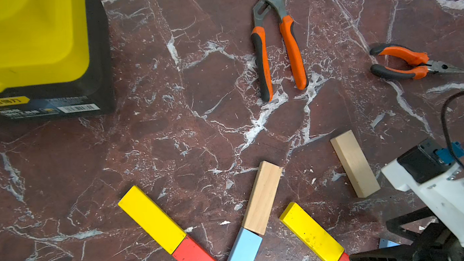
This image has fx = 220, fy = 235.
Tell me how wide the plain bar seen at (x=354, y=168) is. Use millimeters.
35
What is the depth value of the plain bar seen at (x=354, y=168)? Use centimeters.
32.5
